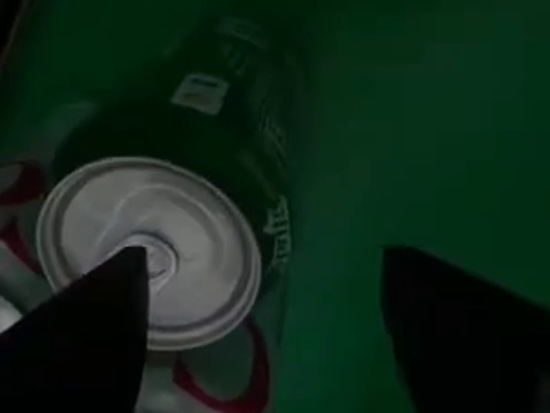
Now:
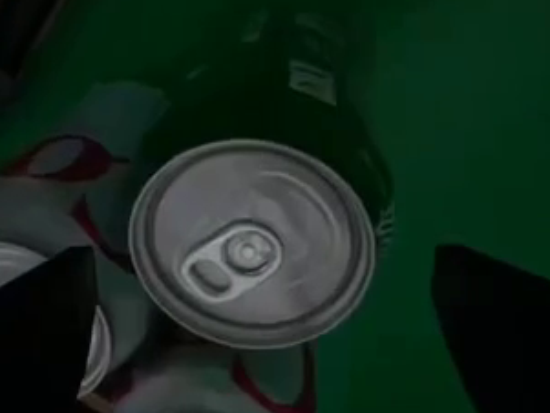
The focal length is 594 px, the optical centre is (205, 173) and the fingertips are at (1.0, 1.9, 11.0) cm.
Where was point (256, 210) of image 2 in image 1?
[146, 222]
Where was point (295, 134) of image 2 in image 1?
[172, 147]
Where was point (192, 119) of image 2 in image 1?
[87, 140]
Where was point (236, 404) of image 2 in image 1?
[179, 404]
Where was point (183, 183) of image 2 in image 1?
[80, 201]
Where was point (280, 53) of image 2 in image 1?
[185, 66]
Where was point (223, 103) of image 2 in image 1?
[113, 122]
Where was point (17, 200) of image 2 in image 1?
out of view
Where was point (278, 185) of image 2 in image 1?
[163, 197]
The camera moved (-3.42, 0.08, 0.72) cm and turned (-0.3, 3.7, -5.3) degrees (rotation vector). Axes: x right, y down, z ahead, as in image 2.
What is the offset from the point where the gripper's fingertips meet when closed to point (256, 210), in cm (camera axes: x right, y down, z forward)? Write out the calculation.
Match in image 1: (146, 222)
Lens distortion: small
With the camera's turn undone = (146, 222) rotated by (0.3, -3.7, 5.3) degrees = (103, 212)
Disparity in x = 103 − 256 = -153 px
Pixels from centre = 103 − 205 = -102 px
Depth = (focal length × move right − pixels from centre × move ahead) / disparity = (594 × (-3.42) − (-102) × 0.72) / (-153) = (-2031.48 − (-73.44)) / (-153) = -1958.04 / (-153) = 12.8 cm
Right of the camera = (x − centre x) × depth / focal length = (256 − 205) × 12.8 / 594 = 1.1 cm
Down from the camera = (y − centre y) × depth / focal length = (210 − 173) × 12.8 / 594 = 0.8 cm
From the fingertips = (right, down, depth) − fingertips = (1.1, 0.8, 12.8) − (1.0, 1.9, 11.0) = (0.1, -1.1, 1.8) cm
Between the fingers? no
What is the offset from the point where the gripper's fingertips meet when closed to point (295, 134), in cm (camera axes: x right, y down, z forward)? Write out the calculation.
Match in image 1: (172, 147)
Lens distortion: small
With the camera's turn undone = (172, 147) rotated by (0.3, -3.7, 5.3) degrees = (136, 139)
Disparity in x = 136 − 295 = -159 px
Pixels from centre = 136 − 205 = -69 px
Depth = (focal length × move right − pixels from centre × move ahead) / disparity = (594 × (-3.42) − (-69) × 0.72) / (-159) = (-2031.48 − (-49.68)) / (-159) = -1981.8 / (-159) = 12.5 cm
Right of the camera = (x − centre x) × depth / focal length = (295 − 205) × 12.5 / 594 = 1.9 cm
Down from the camera = (y − centre y) × depth / focal length = (134 − 173) × 12.5 / 594 = -0.8 cm
From the fingertips = (right, down, depth) − fingertips = (1.9, -0.8, 12.5) − (1.0, 1.9, 11.0) = (0.9, -2.7, 1.5) cm
Between the fingers? no
